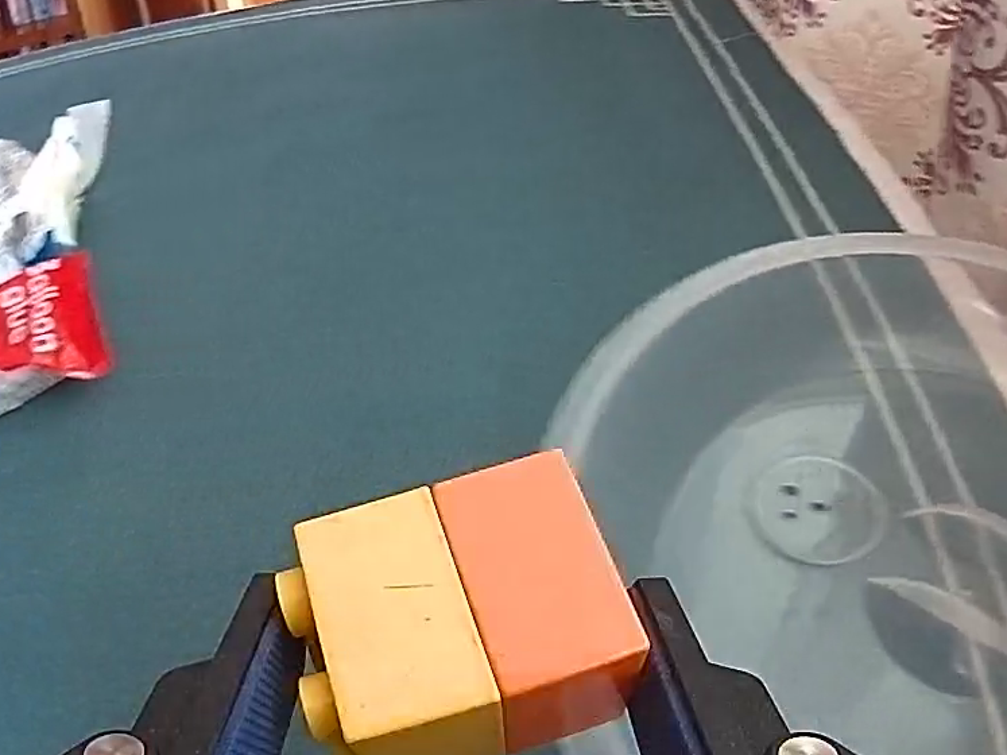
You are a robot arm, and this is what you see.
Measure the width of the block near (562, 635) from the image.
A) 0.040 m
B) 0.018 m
B

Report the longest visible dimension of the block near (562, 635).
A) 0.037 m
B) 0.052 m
A

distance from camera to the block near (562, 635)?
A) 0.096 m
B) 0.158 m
A

